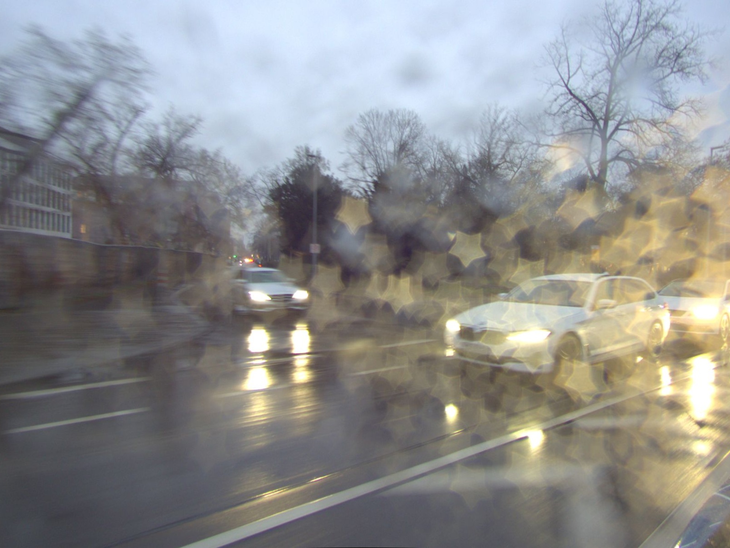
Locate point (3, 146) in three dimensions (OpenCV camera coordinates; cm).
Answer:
(-1181, -400, 1476)

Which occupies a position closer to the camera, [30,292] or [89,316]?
[89,316]

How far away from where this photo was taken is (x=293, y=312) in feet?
47.8

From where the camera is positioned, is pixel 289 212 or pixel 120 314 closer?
pixel 120 314

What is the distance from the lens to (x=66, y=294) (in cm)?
1562

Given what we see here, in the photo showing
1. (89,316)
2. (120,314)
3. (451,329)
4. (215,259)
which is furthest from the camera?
(215,259)

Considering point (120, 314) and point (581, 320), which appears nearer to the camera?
point (581, 320)

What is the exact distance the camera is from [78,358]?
7.38m

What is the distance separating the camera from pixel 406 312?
26.8 meters

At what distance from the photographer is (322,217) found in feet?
140

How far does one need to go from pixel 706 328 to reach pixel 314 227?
112 feet

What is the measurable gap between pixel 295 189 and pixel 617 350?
38.2 m

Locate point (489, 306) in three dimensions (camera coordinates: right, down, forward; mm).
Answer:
(2015, 493, 7294)

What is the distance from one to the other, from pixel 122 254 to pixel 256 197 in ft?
155

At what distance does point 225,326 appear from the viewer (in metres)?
11.7

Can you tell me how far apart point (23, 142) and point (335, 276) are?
59.1ft

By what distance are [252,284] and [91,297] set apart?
23.3ft

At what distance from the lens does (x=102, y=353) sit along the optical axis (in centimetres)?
783

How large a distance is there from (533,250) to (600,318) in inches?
2167

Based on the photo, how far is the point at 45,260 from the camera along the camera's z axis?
14109 mm

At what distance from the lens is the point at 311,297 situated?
103 feet

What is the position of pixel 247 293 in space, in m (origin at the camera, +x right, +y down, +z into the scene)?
(-3.81, 0.60, 14.73)

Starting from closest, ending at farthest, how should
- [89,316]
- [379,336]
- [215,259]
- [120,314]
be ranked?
[379,336] < [89,316] < [120,314] < [215,259]
